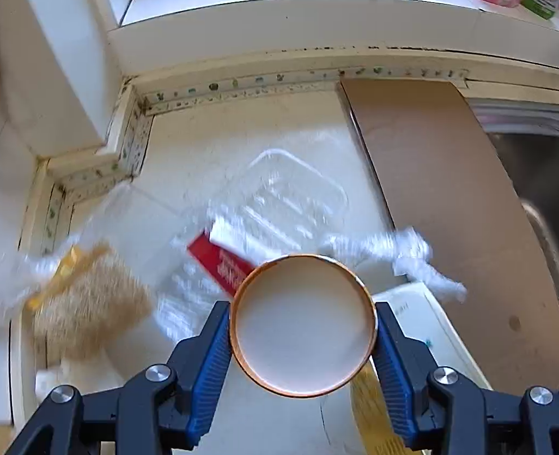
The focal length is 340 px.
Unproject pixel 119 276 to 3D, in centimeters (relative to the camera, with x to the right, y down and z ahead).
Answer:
(-10.7, 3.3, 20.5)

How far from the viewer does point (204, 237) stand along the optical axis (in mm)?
257

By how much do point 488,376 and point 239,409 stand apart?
0.662 feet

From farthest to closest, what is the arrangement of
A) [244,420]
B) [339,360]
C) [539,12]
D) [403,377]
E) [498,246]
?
[539,12] → [498,246] → [244,420] → [339,360] → [403,377]

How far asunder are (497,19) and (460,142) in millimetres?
200

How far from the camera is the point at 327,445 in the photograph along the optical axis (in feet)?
0.69

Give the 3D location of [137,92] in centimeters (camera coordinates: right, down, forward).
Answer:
(-16.8, -15.6, 34.6)

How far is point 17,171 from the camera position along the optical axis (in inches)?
9.85

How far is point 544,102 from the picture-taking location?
1.270 ft

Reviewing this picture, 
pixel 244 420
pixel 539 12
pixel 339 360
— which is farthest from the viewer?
pixel 539 12

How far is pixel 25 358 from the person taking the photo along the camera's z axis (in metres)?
0.21

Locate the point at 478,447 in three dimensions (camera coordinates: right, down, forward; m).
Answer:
(0.039, 0.044, 0.047)

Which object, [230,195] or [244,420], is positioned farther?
[230,195]

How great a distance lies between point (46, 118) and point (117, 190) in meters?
0.11

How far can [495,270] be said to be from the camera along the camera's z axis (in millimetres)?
258

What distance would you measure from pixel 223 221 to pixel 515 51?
0.47 m

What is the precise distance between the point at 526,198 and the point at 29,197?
739 millimetres

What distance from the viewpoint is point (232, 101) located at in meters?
0.37

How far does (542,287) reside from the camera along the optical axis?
0.810 feet

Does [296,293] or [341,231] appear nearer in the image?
[296,293]

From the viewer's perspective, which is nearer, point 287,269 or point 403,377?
point 403,377

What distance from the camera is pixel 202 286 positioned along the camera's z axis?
0.880 ft

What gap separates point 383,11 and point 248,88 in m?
0.18
